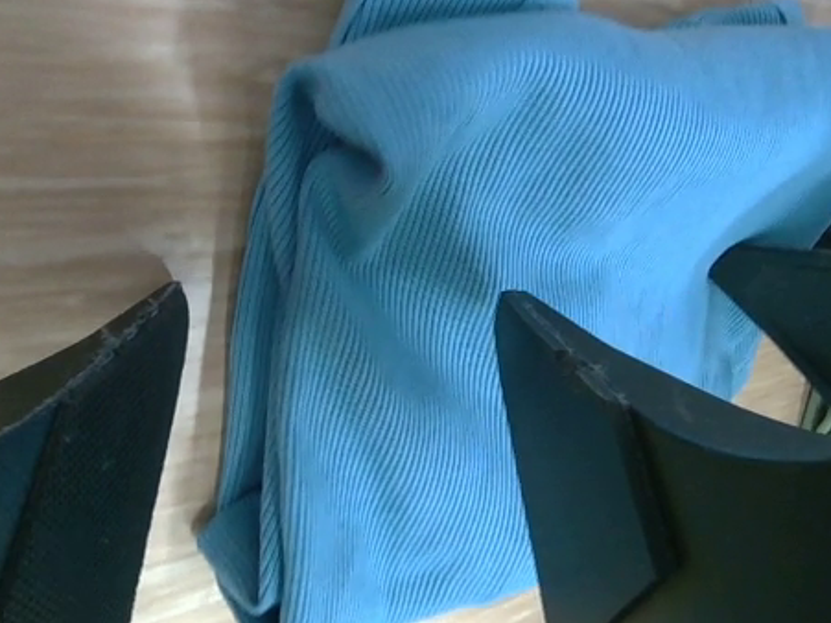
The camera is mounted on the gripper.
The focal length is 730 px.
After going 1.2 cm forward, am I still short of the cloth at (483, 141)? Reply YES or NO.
YES.
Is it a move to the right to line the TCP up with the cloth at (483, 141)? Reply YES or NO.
YES.
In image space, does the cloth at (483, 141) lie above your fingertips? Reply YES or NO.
YES.
